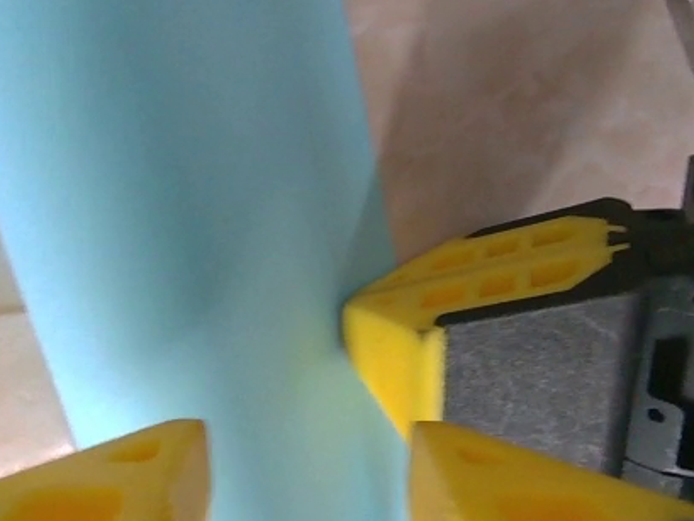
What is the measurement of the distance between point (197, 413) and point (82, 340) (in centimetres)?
3.1

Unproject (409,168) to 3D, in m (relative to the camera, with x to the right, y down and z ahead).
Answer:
(0.016, -0.023, 0.169)

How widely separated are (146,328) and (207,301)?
0.014m

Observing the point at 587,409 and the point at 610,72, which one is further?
the point at 610,72

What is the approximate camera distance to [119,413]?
0.450 feet

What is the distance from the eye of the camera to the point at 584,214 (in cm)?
15.5

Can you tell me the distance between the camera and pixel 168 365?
0.140m

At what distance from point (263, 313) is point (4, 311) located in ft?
0.178

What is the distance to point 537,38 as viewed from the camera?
0.605ft

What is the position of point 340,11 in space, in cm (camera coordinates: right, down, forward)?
(-0.2, -5.7, 14.8)

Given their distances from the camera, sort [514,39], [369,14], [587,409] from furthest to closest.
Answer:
1. [514,39]
2. [369,14]
3. [587,409]

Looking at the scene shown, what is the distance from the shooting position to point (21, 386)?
12.7 centimetres

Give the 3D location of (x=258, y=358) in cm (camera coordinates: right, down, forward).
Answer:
(-2.0, 2.2, 15.4)

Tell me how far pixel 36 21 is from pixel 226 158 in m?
0.045

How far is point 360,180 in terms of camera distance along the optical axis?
0.528ft

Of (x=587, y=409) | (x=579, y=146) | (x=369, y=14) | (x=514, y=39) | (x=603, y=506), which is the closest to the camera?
(x=603, y=506)

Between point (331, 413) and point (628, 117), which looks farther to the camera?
point (628, 117)

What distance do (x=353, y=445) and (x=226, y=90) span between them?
9.6cm

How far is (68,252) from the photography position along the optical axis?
12.4cm

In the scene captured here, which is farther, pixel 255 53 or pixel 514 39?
pixel 514 39

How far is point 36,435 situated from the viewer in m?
0.131

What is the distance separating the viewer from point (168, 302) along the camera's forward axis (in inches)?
5.38

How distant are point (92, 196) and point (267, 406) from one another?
0.212ft
